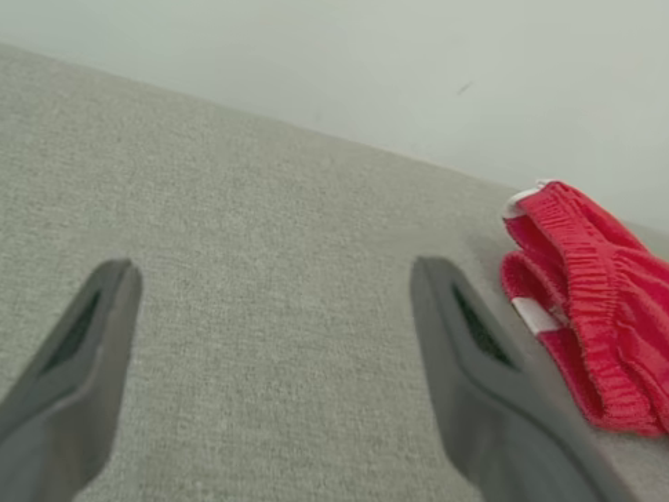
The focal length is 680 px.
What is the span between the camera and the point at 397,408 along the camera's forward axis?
0.784 feet

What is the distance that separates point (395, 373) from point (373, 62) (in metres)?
0.429

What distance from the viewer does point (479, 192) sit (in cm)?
43.9

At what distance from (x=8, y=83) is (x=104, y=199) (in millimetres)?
112

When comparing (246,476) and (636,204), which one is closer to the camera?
(246,476)

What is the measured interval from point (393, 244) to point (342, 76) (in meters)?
0.336

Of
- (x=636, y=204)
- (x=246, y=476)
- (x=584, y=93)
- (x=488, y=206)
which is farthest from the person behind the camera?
(x=636, y=204)

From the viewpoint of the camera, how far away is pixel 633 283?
28.4 centimetres

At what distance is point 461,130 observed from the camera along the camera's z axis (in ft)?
2.222

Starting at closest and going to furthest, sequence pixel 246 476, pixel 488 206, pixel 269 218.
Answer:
pixel 246 476 < pixel 269 218 < pixel 488 206

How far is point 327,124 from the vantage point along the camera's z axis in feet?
2.123

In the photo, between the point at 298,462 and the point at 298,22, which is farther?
the point at 298,22

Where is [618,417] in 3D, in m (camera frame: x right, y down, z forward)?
(0.108, 0.063, 0.270)

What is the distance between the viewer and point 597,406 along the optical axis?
0.273m

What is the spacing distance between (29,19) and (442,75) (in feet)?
1.229

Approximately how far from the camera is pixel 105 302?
0.092 metres

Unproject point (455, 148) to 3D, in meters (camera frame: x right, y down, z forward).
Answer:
(0.121, -0.104, 0.689)

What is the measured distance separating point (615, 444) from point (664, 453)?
0.023 m

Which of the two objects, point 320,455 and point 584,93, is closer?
point 320,455

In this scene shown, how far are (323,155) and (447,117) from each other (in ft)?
1.002

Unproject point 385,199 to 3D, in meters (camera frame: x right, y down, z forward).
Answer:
(0.028, -0.029, 0.372)

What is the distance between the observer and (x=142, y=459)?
0.185 metres

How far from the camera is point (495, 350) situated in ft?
0.298
